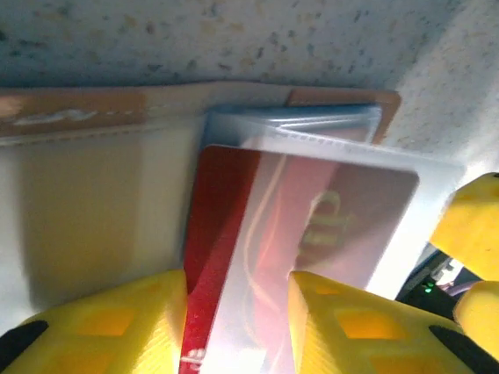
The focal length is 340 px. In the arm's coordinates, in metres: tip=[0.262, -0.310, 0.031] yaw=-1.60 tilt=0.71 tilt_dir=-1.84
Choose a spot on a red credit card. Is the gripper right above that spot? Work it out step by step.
Red credit card: at (215, 217)
Where the gripper would land: (227, 278)
Error right in the picture: about -0.001 m
Error up in the picture: about 0.021 m
Picture right, in the arm's axes = (cos(yaw), sin(yaw)) = (cos(-1.60), sin(-1.60)) = (-0.029, -1.000)
Picture up, in the arm's axes = (-sin(yaw), cos(yaw)) = (1.000, -0.029)
Move = error right * picture right + error up * picture up = -0.001 * (-0.029, -1.000) + 0.021 * (1.000, -0.029) = (0.021, 0.000) m
Goal = tip + move = (0.262, -0.310) + (0.021, 0.000) = (0.283, -0.310) m
Length of the move = sqrt(0.021^2 + 0.000^2) = 0.021 m
Lined up (within 0.02 m)? 0.021 >= 0.02, so no
